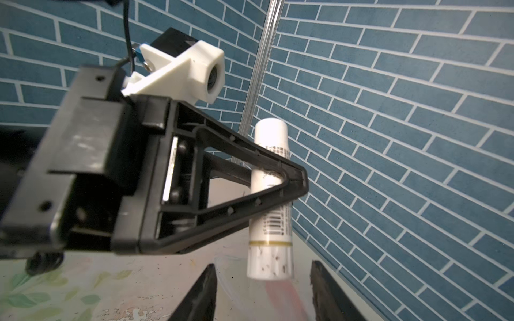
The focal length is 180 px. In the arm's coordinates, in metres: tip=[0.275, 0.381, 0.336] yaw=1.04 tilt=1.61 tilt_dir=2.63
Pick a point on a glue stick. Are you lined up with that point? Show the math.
Glue stick: pixel (271, 139)
Going straight down, the gripper lands at: (259, 271)
Error right in the image ≈ -0.009 m, ignoring height (the point only appears right of the landing spot because of the viewpoint)
Error up in the image ≈ 0.047 m
Image right, in the arm's axes = (cos(yaw), sin(yaw)) = (cos(1.04), sin(1.04)) = (0.506, 0.862)
Image up, in the arm's axes = (-sin(yaw), cos(yaw)) = (-0.862, 0.506)
Move = error right × image right + error up × image up = -0.009 × (0.506, 0.862) + 0.047 × (-0.862, 0.506) = (-0.045, 0.016) m
New position = tip + move = (0.275, 0.381) + (-0.045, 0.016) = (0.230, 0.397) m
Length of the move = √((-0.045)² + 0.016²) = 0.048 m
Lined up (within 0.02 m)? 0.048 ≥ 0.02, so no
